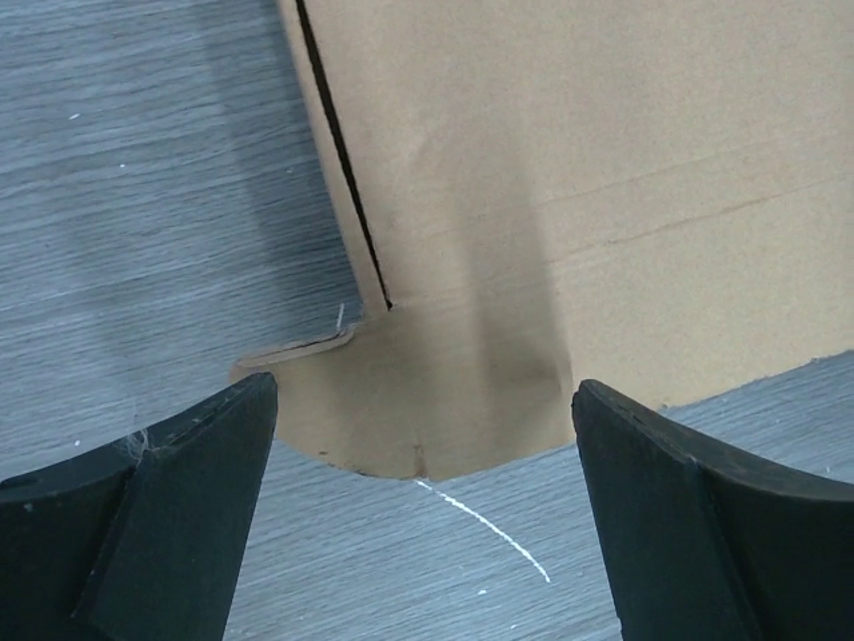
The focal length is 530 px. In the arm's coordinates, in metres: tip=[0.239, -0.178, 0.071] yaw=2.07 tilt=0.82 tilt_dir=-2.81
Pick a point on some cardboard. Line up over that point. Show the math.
Cardboard: at (597, 190)
Spot straight below the gripper: (419, 381)
Error right in the picture: about 0.051 m
Error up in the picture: about 0.055 m
Picture right, in the arm's axes = (cos(yaw), sin(yaw)) = (cos(2.07), sin(2.07)) = (-0.479, 0.878)
Picture up, in the arm's axes = (-sin(yaw), cos(yaw)) = (-0.878, -0.479)
Move = error right * picture right + error up * picture up = 0.051 * (-0.479, 0.878) + 0.055 * (-0.878, -0.479) = (-0.073, 0.018) m
New position = tip + move = (0.239, -0.178) + (-0.073, 0.018) = (0.166, -0.160) m
Length of the move = sqrt((-0.073)^2 + 0.018^2) = 0.075 m
Already lined up (within 0.02 m)? 0.075 >= 0.02, so no
